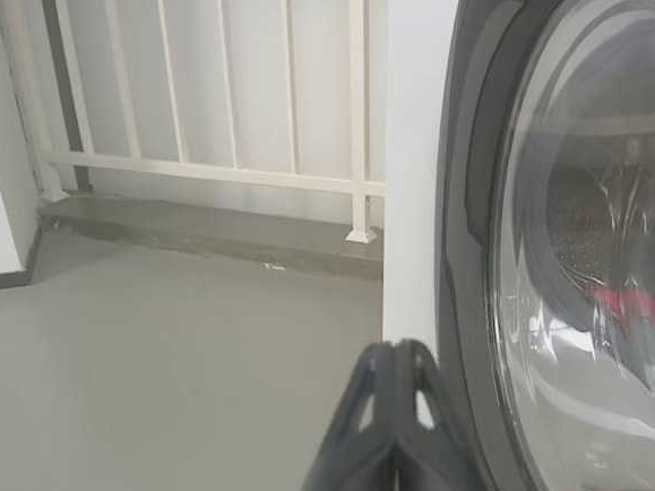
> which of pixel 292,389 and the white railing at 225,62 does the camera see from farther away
The white railing at 225,62
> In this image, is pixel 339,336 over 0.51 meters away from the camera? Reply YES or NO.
YES
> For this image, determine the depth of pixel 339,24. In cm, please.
Approx. 118.5 centimeters
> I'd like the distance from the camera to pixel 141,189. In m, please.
Approx. 1.685 meters
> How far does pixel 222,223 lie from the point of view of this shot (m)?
Approx. 1.563 meters
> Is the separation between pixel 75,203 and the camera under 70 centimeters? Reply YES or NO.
NO
